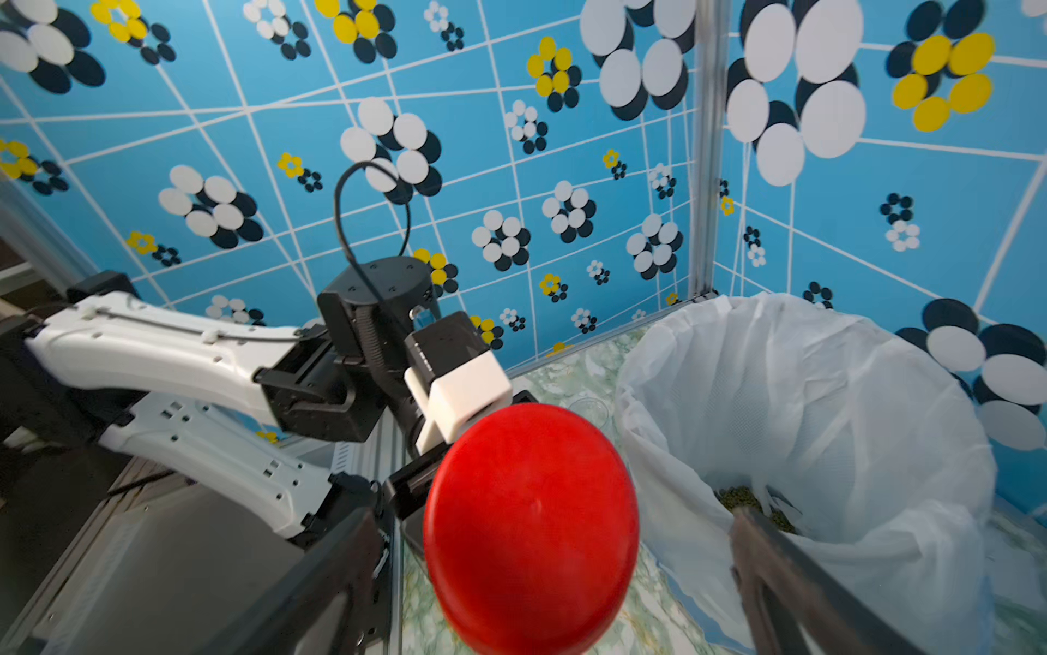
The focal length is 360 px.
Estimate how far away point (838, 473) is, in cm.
36.3
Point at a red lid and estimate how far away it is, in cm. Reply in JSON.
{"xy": [532, 517], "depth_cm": 10.1}
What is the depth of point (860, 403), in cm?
32.2
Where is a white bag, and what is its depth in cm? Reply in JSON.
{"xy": [772, 394], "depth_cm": 39.1}
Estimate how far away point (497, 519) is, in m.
0.100
